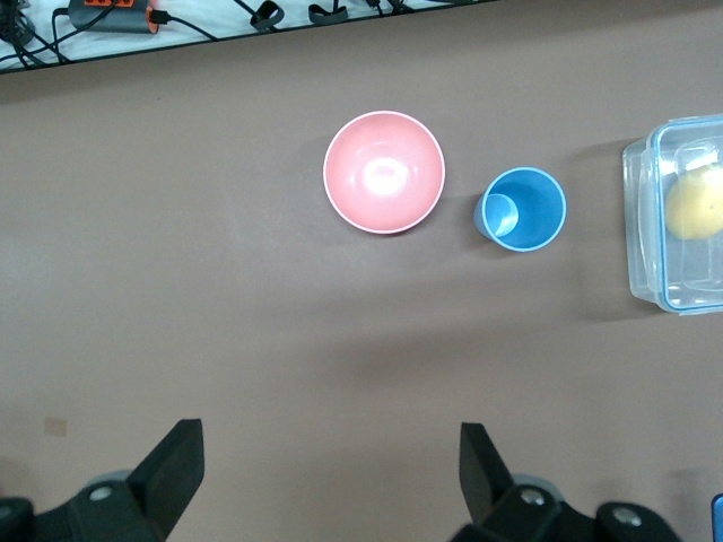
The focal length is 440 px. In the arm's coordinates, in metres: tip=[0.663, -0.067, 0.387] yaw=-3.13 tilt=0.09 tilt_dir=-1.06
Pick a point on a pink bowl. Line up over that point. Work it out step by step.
Pink bowl: at (384, 171)
Spot straight below the gripper: (366, 307)
Error right in the picture ~ 0.025 m
Error up in the picture ~ 0.168 m
Picture right, in the arm's axes = (cos(yaw), sin(yaw)) = (cos(-3.13), sin(-3.13)) = (-1.000, -0.012)
Picture up, in the arm's axes = (-sin(yaw), cos(yaw)) = (0.012, -1.000)
Move = error right * picture right + error up * picture up = 0.025 * (-1.000, -0.012) + 0.168 * (0.012, -1.000) = (-0.023, -0.168) m
New position = tip + move = (0.663, -0.067) + (-0.023, -0.168) = (0.640, -0.235) m
Distance to move = sqrt((-0.023)**2 + (-0.168)**2) = 0.170 m
Lined up before the move (within 0.02 m)? 0.170 >= 0.02, so no
